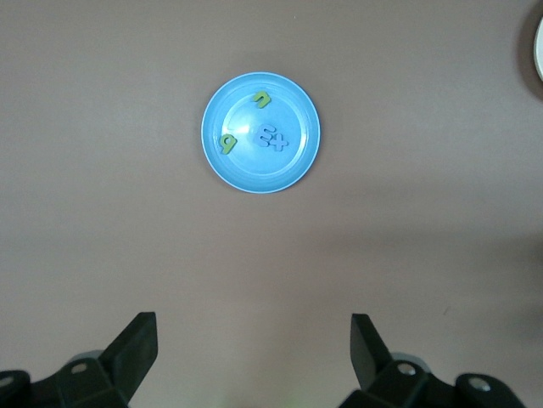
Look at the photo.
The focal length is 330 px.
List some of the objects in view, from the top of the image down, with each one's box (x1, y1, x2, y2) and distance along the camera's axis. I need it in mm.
blue plastic plate: [201, 72, 320, 194]; 566 mm
green letter: [253, 91, 272, 109]; 555 mm
blue plus sign: [268, 133, 288, 151]; 569 mm

